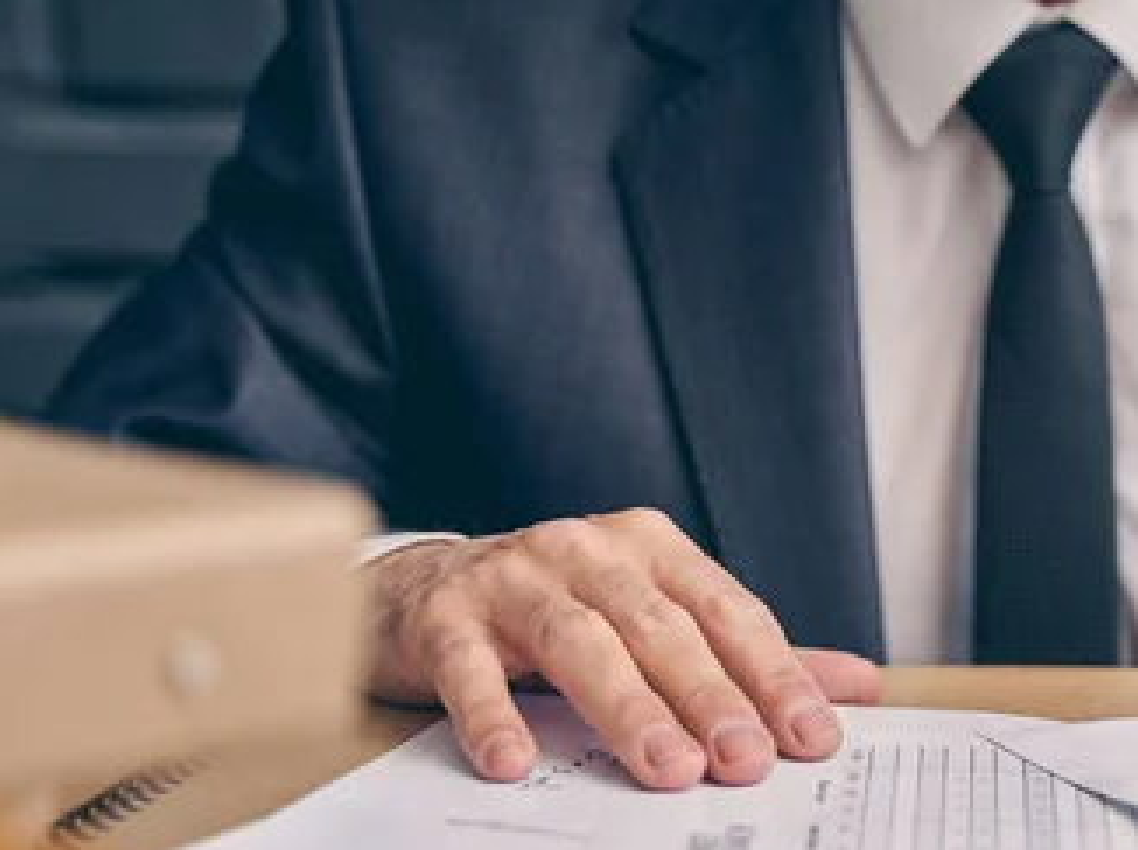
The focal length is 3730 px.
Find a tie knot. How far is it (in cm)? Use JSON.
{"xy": [1041, 103], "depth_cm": 144.2}
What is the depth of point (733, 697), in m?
1.070
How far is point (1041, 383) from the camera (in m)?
1.437
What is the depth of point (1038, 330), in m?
1.436
